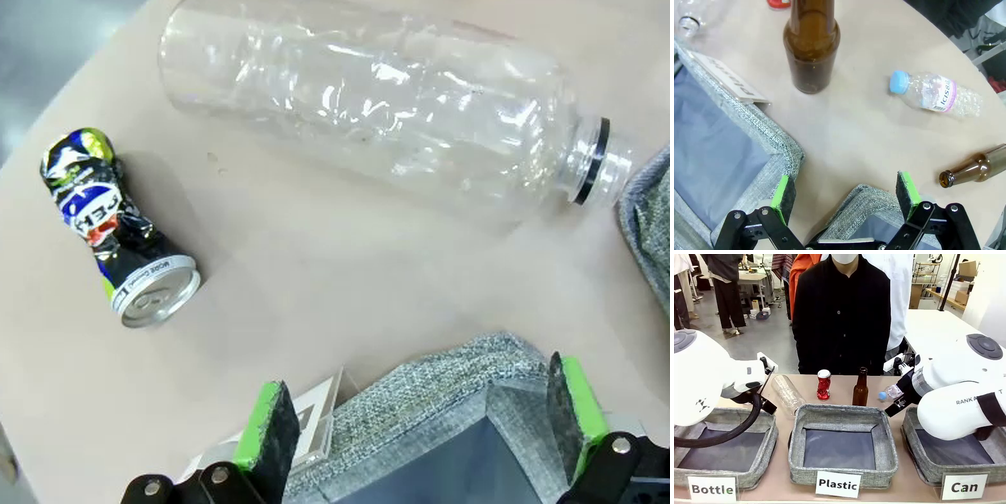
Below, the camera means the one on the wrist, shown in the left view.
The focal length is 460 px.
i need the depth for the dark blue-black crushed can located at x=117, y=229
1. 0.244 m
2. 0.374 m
1. 0.244 m
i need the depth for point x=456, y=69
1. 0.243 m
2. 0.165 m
2. 0.165 m
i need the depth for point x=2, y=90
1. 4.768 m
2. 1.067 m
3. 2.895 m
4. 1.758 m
4. 1.758 m
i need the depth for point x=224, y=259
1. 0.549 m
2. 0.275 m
2. 0.275 m
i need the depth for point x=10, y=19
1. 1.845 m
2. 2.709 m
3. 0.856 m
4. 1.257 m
1. 1.845 m
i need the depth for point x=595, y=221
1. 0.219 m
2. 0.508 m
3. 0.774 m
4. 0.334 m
1. 0.219 m
